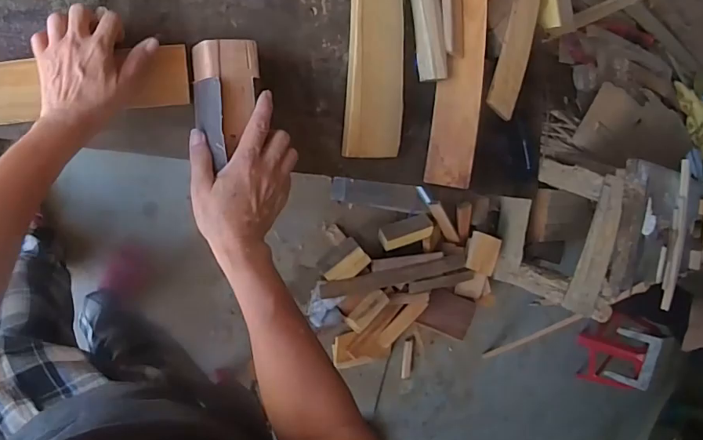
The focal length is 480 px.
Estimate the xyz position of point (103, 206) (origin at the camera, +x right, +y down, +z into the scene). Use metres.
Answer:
(-0.654, -0.026, 1.161)

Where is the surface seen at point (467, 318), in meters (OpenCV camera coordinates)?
(0.451, 0.368, 1.766)

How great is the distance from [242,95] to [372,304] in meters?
1.111

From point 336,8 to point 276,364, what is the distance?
415 millimetres

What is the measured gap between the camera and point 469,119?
0.625 metres

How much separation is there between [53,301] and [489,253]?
4.628 feet

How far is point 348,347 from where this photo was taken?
5.089 feet

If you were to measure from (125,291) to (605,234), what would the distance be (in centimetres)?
144.1

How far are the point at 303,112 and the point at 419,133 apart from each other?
0.550 feet

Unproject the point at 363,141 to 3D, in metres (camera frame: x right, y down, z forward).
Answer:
(0.016, -0.093, 0.579)

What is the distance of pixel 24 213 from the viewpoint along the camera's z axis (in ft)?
0.993

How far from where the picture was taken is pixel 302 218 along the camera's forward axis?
1.409 m

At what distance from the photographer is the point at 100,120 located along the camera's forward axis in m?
0.376

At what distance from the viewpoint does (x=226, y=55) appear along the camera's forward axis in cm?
44.2

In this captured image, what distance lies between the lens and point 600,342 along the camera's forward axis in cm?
241.5

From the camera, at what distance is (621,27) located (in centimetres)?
172.6

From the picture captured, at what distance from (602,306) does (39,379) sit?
5.159 feet

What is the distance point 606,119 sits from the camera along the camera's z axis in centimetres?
167.9
